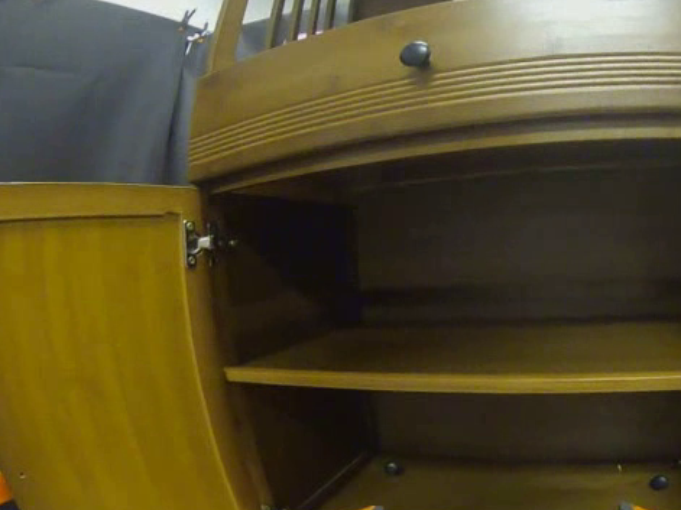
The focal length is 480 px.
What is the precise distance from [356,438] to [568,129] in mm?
650

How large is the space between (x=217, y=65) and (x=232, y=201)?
0.194 metres

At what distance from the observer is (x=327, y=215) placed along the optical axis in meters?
0.722

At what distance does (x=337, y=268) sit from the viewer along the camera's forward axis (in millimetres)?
734

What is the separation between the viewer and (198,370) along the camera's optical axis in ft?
1.525

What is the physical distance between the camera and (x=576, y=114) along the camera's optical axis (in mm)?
298

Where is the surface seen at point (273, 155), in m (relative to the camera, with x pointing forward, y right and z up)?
(0.432, -0.067, 0.106)

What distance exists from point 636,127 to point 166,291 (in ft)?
1.459

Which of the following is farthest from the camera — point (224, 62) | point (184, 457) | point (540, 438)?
point (540, 438)

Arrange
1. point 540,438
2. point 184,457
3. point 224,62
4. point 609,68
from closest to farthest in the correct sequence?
point 609,68, point 184,457, point 224,62, point 540,438

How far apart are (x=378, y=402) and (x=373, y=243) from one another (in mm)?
316

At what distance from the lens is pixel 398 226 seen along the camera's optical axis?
0.761 meters

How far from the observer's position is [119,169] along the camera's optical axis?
1086mm

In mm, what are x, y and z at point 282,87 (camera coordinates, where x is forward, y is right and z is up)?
(439, -69, 188)

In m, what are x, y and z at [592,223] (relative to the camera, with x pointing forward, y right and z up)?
(0.615, 0.366, 0.063)

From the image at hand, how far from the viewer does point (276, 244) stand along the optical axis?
60.8cm

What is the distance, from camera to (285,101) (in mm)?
434

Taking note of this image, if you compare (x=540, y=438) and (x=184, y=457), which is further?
(x=540, y=438)

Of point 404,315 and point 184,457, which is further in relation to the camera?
point 404,315

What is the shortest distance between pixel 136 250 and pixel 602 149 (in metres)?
0.440

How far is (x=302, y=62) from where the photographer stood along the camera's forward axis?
43.2 centimetres

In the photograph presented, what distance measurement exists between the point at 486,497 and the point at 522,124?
0.591 m

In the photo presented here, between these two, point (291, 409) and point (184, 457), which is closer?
point (184, 457)
